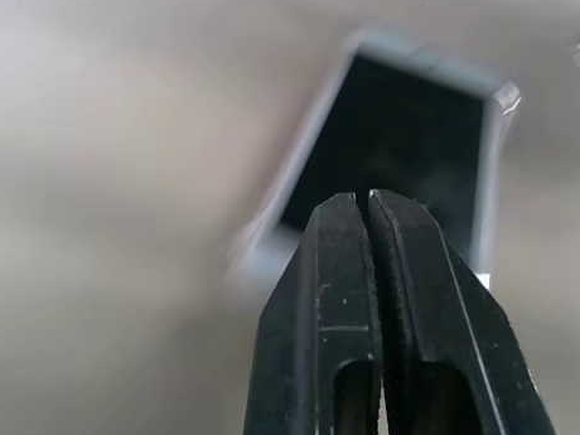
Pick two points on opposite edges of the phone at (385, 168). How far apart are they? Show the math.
Physical span ~ 6.7 cm
Endpoints: (289, 153), (495, 186)
Apparent span = sqrt((495 - 289)**2 + (186 - 153)**2) = 209 px
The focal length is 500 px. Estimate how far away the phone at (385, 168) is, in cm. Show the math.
Depth = focal length * physical span / apparent span = 500 * 6.7 / 209 = 16.0 cm
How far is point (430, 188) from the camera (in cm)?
15.0
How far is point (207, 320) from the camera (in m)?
0.112
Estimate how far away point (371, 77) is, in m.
0.179
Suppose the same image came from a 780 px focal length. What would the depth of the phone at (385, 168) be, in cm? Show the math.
Depth = focal length * physical span / apparent span = 780 * 6.7 / 209 = 25.0 cm
